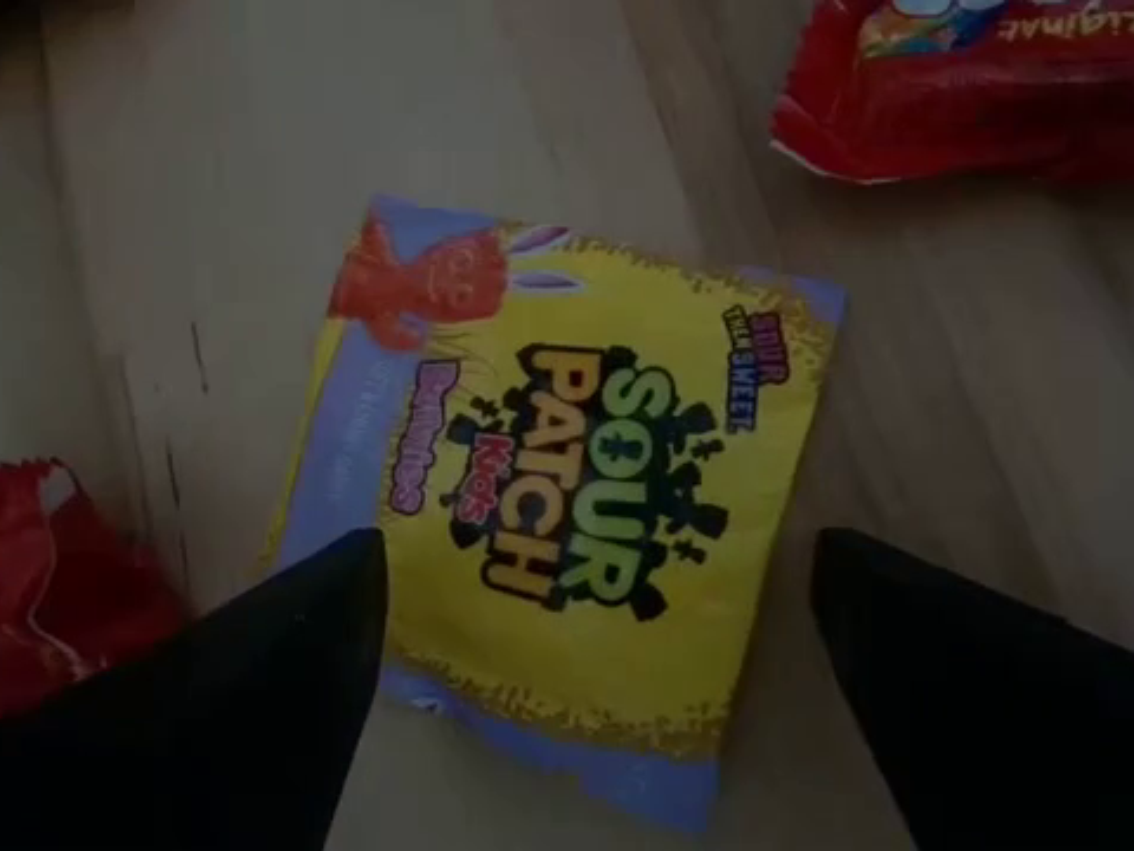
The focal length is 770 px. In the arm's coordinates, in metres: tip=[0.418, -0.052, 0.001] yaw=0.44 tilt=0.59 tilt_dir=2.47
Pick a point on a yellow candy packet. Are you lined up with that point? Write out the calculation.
Yellow candy packet: pixel (556, 495)
Spot straight below the gripper: (612, 560)
Error right in the image ≈ -0.008 m
Error up in the image ≈ 0.009 m
Image right, in the arm's axes = (cos(yaw), sin(yaw)) = (cos(0.44), sin(0.44)) = (0.905, 0.426)
Image up, in the arm's axes = (-sin(yaw), cos(yaw)) = (-0.426, 0.905)
Move = error right × image right + error up × image up = -0.008 × (0.905, 0.426) + 0.009 × (-0.426, 0.905) = (-0.011, 0.005) m
Goal = tip + move = (0.418, -0.052) + (-0.011, 0.005) = (0.407, -0.047) m
Length of the move = √((-0.011)² + 0.005²) = 0.012 m
Lined up (within 0.02 m)? 0.012 < 0.02, so yes
